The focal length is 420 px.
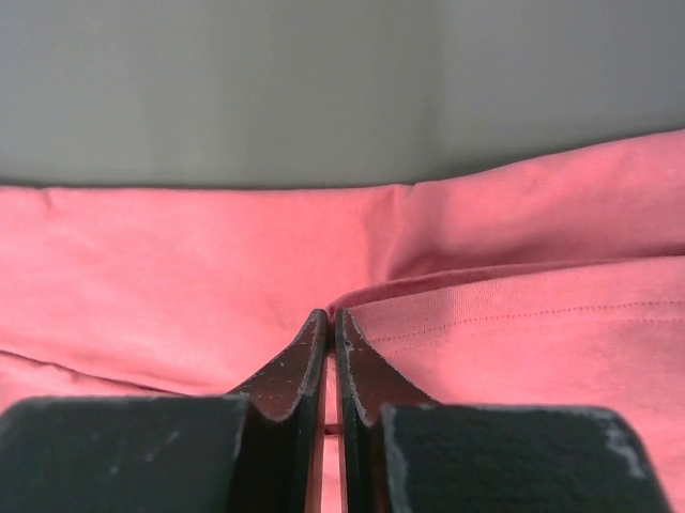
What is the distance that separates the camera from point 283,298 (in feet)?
0.664

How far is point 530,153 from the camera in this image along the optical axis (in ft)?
0.533

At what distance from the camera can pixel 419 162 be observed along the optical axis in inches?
6.90

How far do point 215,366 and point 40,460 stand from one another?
0.659 feet

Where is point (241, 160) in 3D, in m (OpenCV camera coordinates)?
(-0.048, -0.047, 0.197)

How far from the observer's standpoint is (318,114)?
0.182 meters

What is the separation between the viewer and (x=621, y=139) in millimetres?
150

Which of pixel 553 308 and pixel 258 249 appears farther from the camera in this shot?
pixel 258 249

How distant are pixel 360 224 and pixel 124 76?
139mm

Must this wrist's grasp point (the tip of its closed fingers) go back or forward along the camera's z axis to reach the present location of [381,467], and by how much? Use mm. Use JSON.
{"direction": "back", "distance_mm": 113}

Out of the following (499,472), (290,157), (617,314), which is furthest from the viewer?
(290,157)

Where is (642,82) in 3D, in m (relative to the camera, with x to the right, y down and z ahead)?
(0.107, -0.063, 0.147)

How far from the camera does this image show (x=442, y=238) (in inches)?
6.64

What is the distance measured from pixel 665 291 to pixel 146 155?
23.3 cm

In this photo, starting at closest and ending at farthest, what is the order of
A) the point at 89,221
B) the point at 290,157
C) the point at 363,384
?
the point at 363,384 < the point at 290,157 < the point at 89,221

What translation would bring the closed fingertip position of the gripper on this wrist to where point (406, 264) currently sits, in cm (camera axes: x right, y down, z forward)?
(3.0, -1.8, 2.7)

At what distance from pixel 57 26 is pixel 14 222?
0.109 m

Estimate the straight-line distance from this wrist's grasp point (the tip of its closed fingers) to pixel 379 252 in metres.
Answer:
0.046

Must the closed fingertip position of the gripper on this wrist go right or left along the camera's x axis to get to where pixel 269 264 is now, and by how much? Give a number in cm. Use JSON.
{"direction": "left", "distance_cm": 3.1}

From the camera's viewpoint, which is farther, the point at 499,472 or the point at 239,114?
the point at 239,114

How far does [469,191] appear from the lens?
6.35 inches

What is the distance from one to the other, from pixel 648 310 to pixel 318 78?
0.157 meters

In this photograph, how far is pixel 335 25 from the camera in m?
0.172

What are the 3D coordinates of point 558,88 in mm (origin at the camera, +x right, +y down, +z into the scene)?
(80, -64, 155)

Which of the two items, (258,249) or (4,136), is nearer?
(258,249)

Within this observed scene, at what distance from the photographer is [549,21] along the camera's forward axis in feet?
0.494

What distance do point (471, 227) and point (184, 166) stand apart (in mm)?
139
